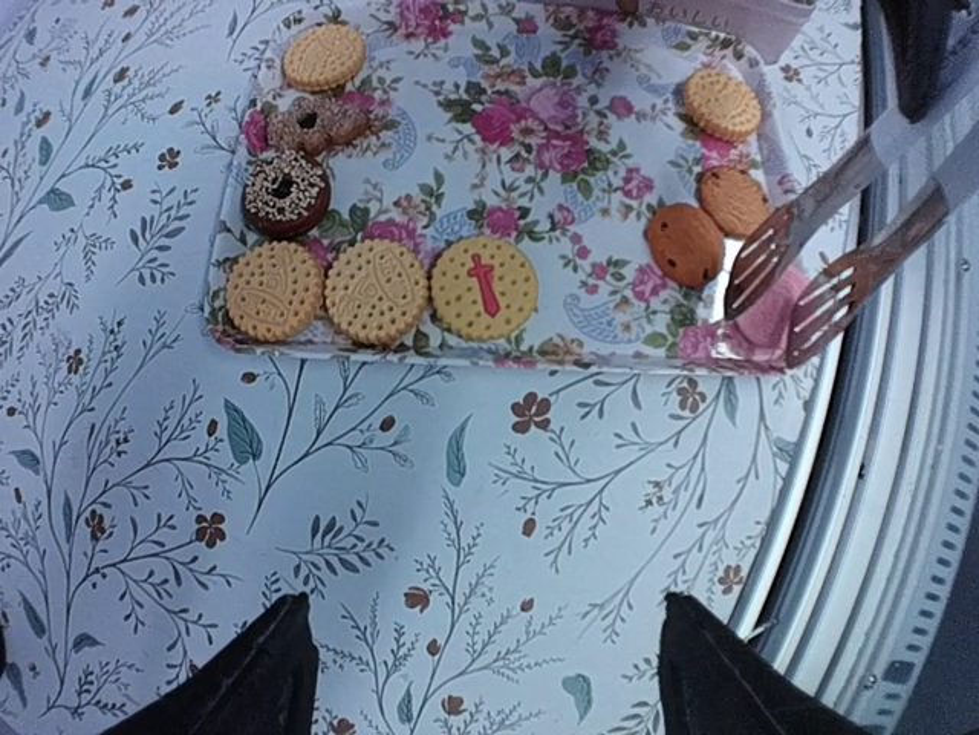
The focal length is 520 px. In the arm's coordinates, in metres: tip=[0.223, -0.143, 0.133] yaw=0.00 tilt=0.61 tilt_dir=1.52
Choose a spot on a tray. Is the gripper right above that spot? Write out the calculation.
Tray: pixel (531, 126)
Going straight down, the gripper lands at: (477, 528)
Error right in the picture ≈ 0.029 m
Error up in the picture ≈ 0.197 m
Picture right, in the arm's axes = (cos(yaw), sin(yaw)) = (cos(0.00), sin(0.00)) = (1.000, 0.000)
Picture up, in the arm's axes = (-sin(yaw), cos(yaw)) = (0.000, 1.000)
Move = error right × picture right + error up × picture up = 0.029 × (1.000, 0.000) + 0.197 × (0.000, 1.000) = (0.029, 0.197) m
New position = tip + move = (0.223, -0.143) + (0.029, 0.197) = (0.252, 0.054) m
Length of the move = √(0.029² + 0.197²) = 0.199 m
Lined up (within 0.02 m)? 0.199 ≥ 0.02, so no
